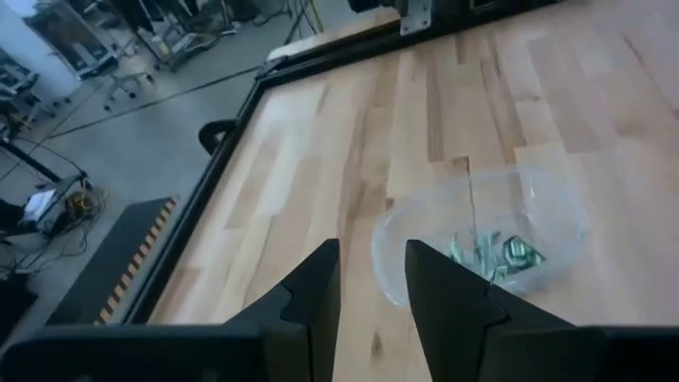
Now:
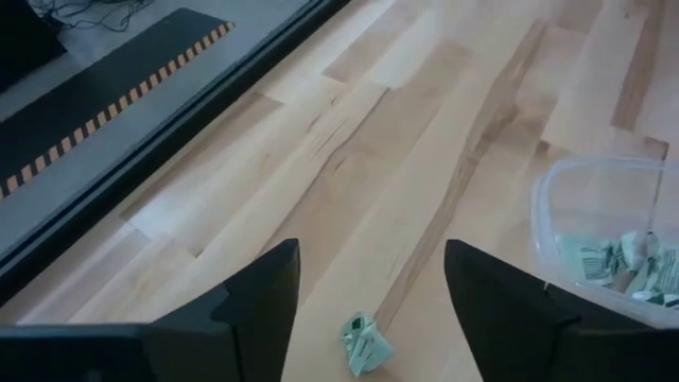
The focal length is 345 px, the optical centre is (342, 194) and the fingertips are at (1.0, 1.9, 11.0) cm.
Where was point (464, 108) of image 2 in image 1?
[329, 203]
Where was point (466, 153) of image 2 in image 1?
[340, 235]
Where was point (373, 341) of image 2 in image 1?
out of view
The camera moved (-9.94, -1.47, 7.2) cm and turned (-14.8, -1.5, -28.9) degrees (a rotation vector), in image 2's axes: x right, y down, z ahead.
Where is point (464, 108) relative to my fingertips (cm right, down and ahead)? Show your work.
Match in image 1: (329, 203)
Lens distortion: small
Corrected for the turn = (329, 203) rotated by (14.8, 1.5, 28.9) degrees = (357, 111)
Parallax in x = 357 - 464 = -107 px
Pixels from centre = 357 - 342 = 15 px
Depth = (focal length × move right - pixels from centre × move ahead) / parallax = (345 × (-9.94) - 15 × 7.2) / (-107) = (-3429.3 - 108) / (-107) = -3537.3 / (-107) = 33.1 cm
Right of the camera = (x - centre x) × depth / focal length = (464 - 342) × 33.1 / 345 = 11.7 cm
Down from the camera = (y - centre y) × depth / focal length = (108 - 194) × 33.1 / 345 = -8.3 cm
From the fingertips = (right, down, depth) - fingertips = (11.7, -8.3, 33.1) - (1.0, 1.9, 11.0) = (10.7, -10.2, 22.1) cm
Between the fingers? no
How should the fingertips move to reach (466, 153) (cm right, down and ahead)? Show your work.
Match in image 1: (340, 235)
Lens distortion: small
Corrected for the turn = (340, 235) rotated by (14.8, 1.5, 28.9) degrees = (351, 145)
Parallax in x = 351 - 466 = -115 px
Pixels from centre = 351 - 342 = 9 px
Depth = (focal length × move right - pixels from centre × move ahead) / parallax = (345 × (-9.94) - 9 × 7.2) / (-115) = (-3429.3 - 64.8) / (-115) = -3494.1 / (-115) = 30.4 cm
Right of the camera = (x - centre x) × depth / focal length = (466 - 342) × 30.4 / 345 = 10.9 cm
Down from the camera = (y - centre y) × depth / focal length = (153 - 194) × 30.4 / 345 = -3.6 cm
From the fingertips = (right, down, depth) - fingertips = (10.9, -3.6, 30.4) - (1.0, 1.9, 11.0) = (9.9, -5.5, 19.4) cm
Between the fingers? no
